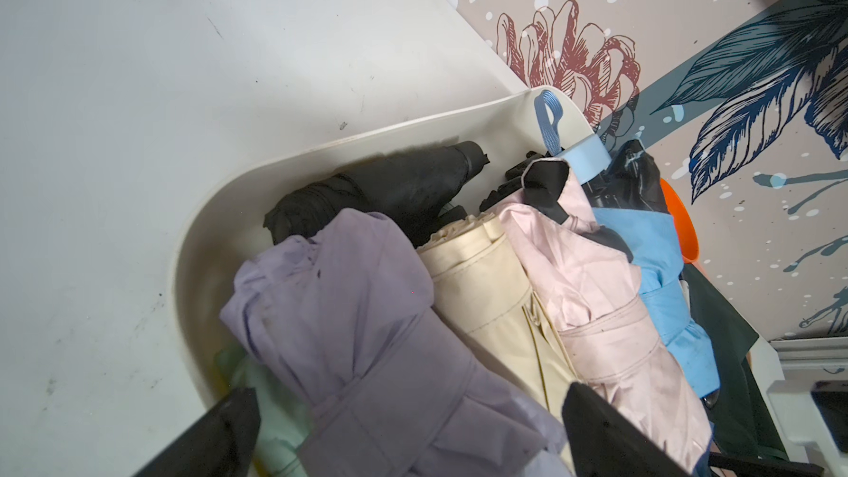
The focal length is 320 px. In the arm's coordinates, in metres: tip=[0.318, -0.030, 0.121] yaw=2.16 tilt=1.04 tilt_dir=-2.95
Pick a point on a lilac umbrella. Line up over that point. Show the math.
Lilac umbrella: pixel (357, 334)
Going straight down, the gripper lands at: (388, 397)
Offset right in the image ≈ -0.013 m
Offset up in the image ≈ 0.018 m
Image right, in the arm's axes = (cos(yaw), sin(yaw)) = (cos(2.16), sin(2.16)) = (-0.556, 0.831)
Image up, in the arm's axes = (-sin(yaw), cos(yaw)) = (-0.831, -0.556)
Move = offset right × image right + offset up × image up = -0.013 × (-0.556, 0.831) + 0.018 × (-0.831, -0.556) = (-0.008, -0.021) m
Goal = tip + move = (0.318, -0.030) + (-0.008, -0.021) = (0.310, -0.051) m
Distance to move = √((-0.008)² + (-0.021)²) = 0.022 m
Already lined up (within 0.02 m)? 0.022 ≥ 0.02, so no
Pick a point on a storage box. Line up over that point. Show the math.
Storage box: pixel (307, 156)
Going straight down, the gripper lands at: (388, 397)
Offset right in the image ≈ -0.033 m
Offset up in the image ≈ 0.091 m
Image right, in the arm's axes = (cos(yaw), sin(yaw)) = (cos(2.16), sin(2.16)) = (-0.556, 0.831)
Image up, in the arm's axes = (-sin(yaw), cos(yaw)) = (-0.831, -0.556)
Move = offset right × image right + offset up × image up = -0.033 × (-0.556, 0.831) + 0.091 × (-0.831, -0.556) = (-0.057, -0.078) m
Goal = tip + move = (0.318, -0.030) + (-0.057, -0.078) = (0.261, -0.108) m
Distance to move = √((-0.057)² + (-0.078)²) = 0.097 m
Already lined up (within 0.02 m)? 0.097 ≥ 0.02, so no
